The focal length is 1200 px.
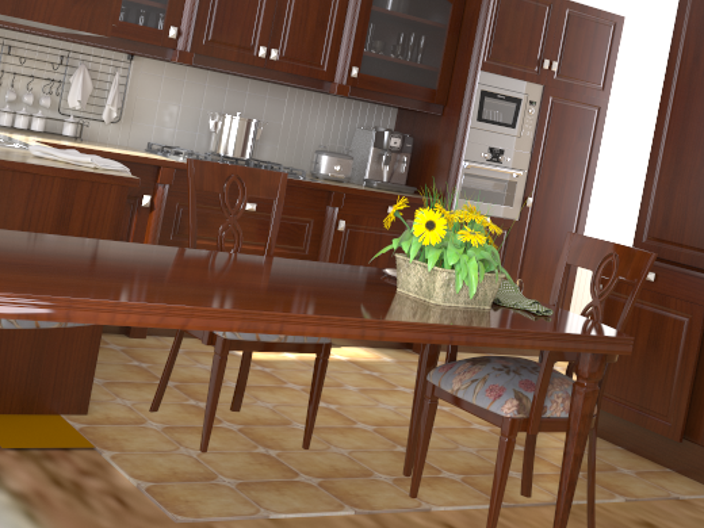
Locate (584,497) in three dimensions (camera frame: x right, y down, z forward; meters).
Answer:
(0.80, 0.81, 4.16)

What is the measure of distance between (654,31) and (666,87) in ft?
9.05

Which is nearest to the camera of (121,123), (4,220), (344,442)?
(4,220)

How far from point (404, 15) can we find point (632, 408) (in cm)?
240

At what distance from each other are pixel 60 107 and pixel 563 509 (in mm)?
3742

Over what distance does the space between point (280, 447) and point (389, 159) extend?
245 cm

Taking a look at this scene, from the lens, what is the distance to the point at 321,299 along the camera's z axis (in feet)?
8.17

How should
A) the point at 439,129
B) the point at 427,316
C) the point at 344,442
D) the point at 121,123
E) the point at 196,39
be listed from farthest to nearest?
the point at 439,129 > the point at 121,123 > the point at 196,39 > the point at 344,442 > the point at 427,316

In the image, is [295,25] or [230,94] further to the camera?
[230,94]

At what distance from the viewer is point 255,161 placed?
250 inches

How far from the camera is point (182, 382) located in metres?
4.85

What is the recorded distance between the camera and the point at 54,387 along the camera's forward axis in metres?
4.09

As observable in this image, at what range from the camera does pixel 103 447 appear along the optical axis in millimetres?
3843

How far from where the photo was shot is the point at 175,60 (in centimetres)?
549

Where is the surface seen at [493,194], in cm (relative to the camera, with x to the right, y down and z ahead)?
(77, -38, 649)

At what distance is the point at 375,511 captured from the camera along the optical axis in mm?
3658

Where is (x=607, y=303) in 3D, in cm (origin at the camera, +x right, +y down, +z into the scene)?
(109, 17, 506)

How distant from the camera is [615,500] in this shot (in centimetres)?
420

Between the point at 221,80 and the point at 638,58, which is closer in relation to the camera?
the point at 221,80

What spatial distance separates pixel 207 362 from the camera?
529 cm

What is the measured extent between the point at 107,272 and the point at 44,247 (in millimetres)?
257

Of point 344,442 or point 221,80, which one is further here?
point 221,80

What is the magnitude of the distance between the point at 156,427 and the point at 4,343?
57 cm
